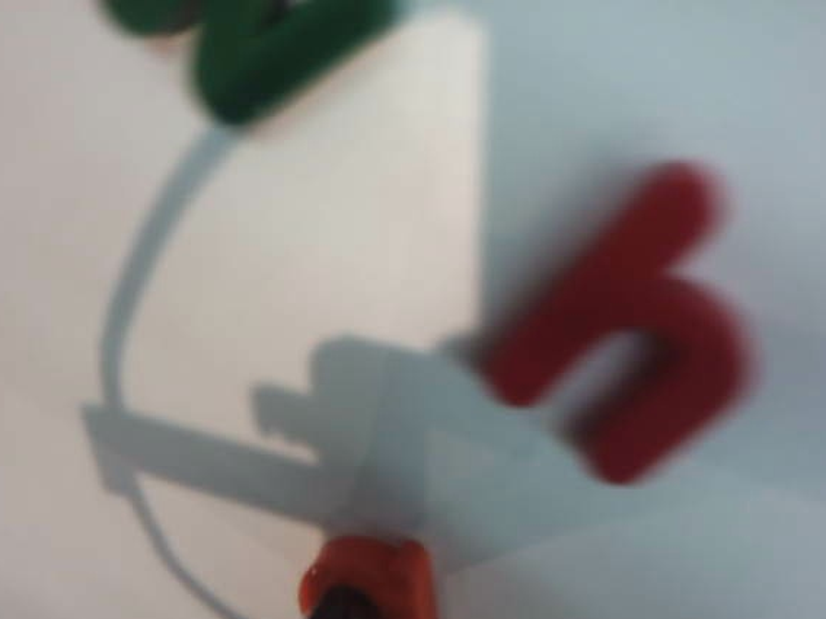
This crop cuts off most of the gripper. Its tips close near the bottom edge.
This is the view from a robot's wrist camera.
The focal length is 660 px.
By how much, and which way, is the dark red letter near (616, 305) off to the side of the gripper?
right by 3.0 cm

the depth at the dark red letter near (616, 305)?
approximately 6.5 cm

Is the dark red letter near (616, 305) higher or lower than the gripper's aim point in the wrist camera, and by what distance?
up by 5.1 cm

